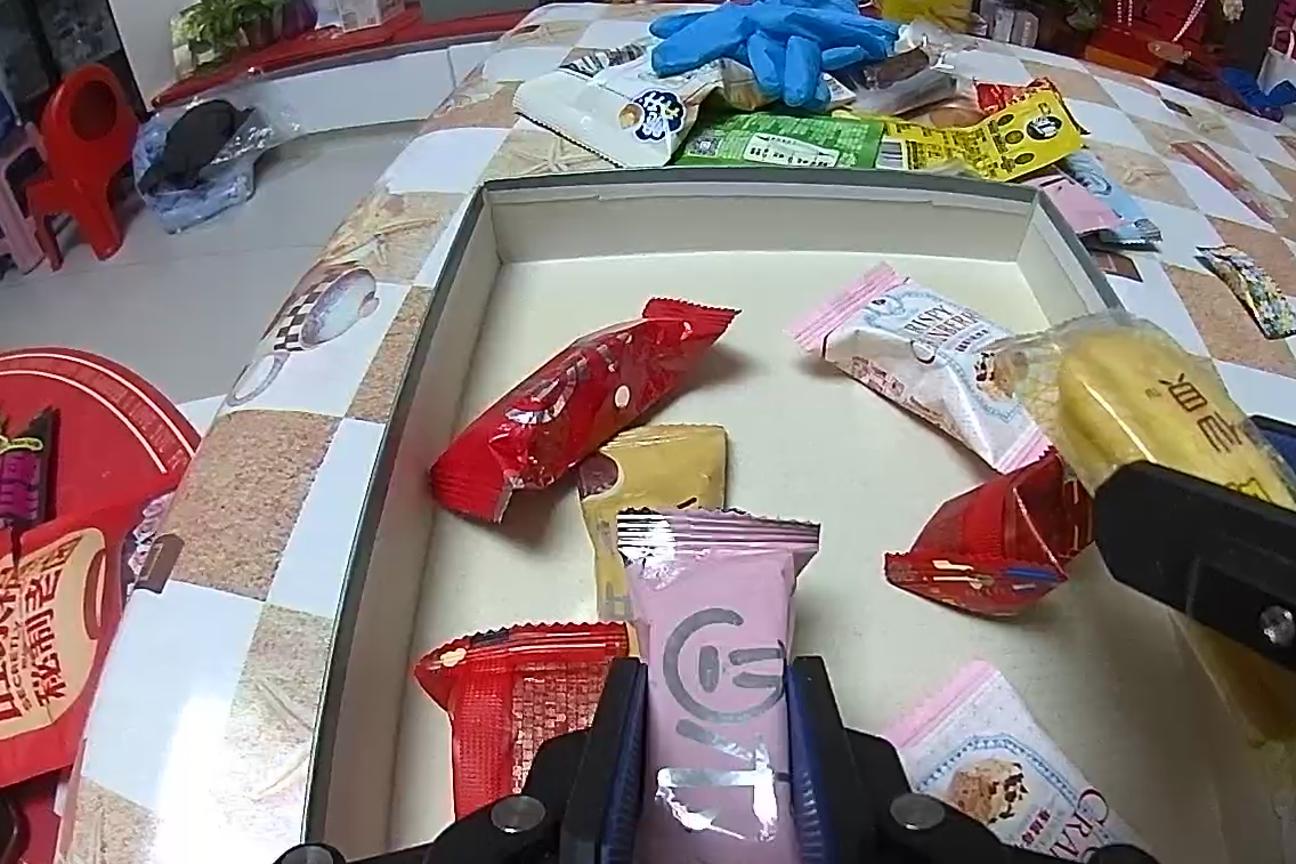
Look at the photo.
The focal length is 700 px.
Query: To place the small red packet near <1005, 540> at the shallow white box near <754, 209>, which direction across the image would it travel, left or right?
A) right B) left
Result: B
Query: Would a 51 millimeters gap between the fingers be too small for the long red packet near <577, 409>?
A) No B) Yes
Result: A
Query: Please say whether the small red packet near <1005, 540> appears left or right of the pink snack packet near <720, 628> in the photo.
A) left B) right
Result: B
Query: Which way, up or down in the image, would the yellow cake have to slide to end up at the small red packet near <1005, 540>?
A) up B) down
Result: B
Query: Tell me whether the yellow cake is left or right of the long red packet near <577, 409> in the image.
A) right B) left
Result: A
